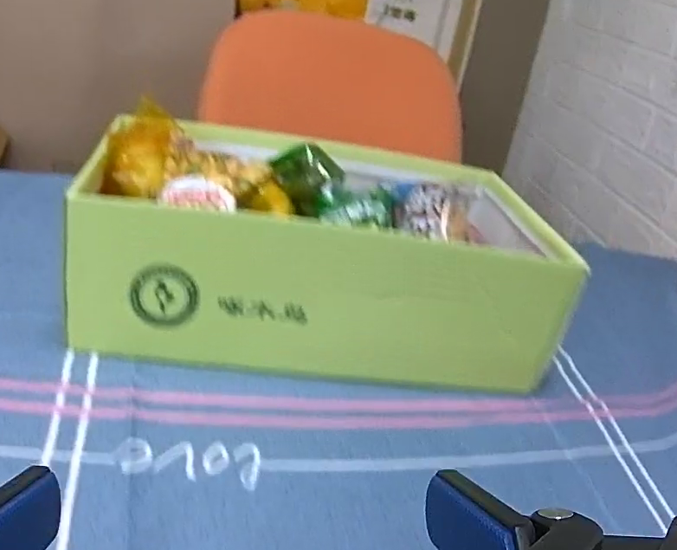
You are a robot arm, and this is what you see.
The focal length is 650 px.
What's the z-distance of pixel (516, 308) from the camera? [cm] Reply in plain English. The depth is 35.5 cm.
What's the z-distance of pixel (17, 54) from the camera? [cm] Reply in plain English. The depth is 77.7 cm.
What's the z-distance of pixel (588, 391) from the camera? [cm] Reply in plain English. The depth is 41.3 cm.
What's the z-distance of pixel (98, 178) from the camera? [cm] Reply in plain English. The depth is 34.0 cm.
